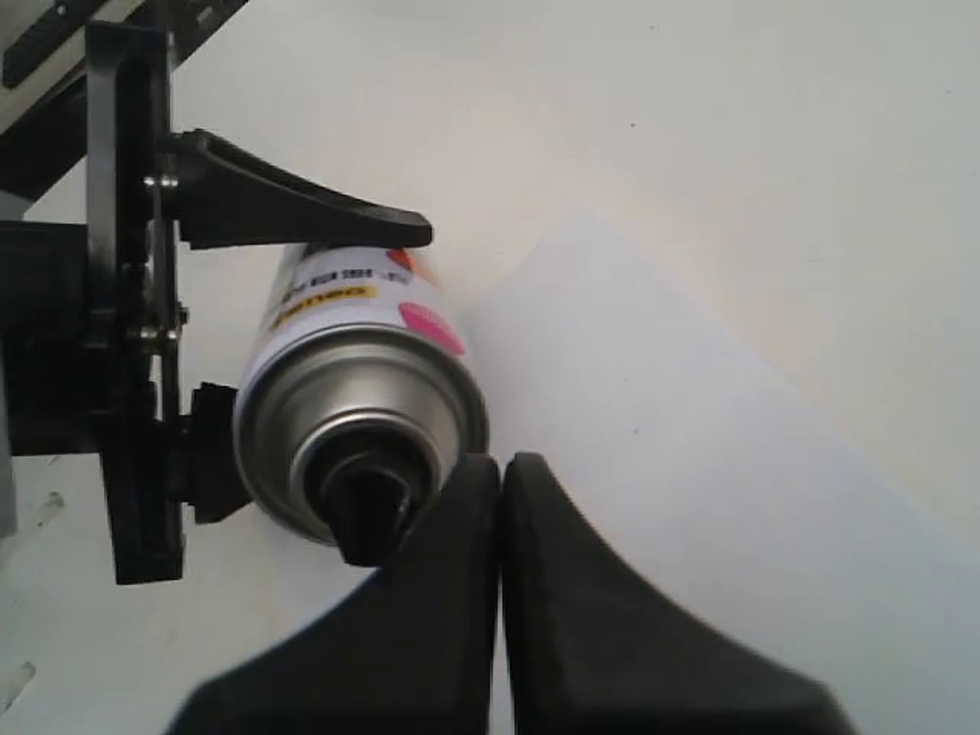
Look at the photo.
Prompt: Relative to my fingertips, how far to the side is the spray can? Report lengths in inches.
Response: Left by 1.3 inches

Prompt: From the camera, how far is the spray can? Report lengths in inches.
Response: Approx. 7.5 inches

